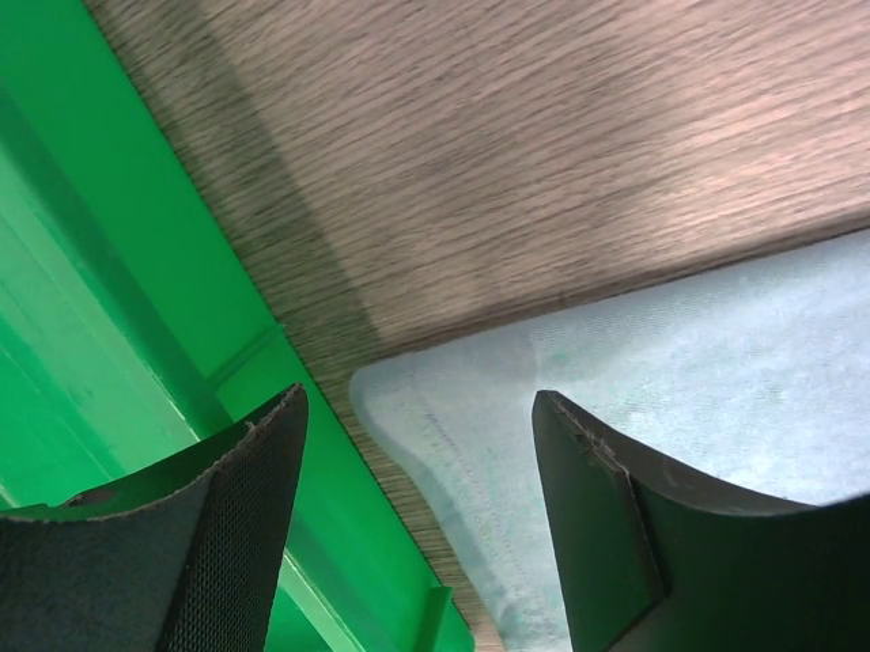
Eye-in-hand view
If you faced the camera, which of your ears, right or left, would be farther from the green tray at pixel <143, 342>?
Left.

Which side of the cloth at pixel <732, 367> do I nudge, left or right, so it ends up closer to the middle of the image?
Right.

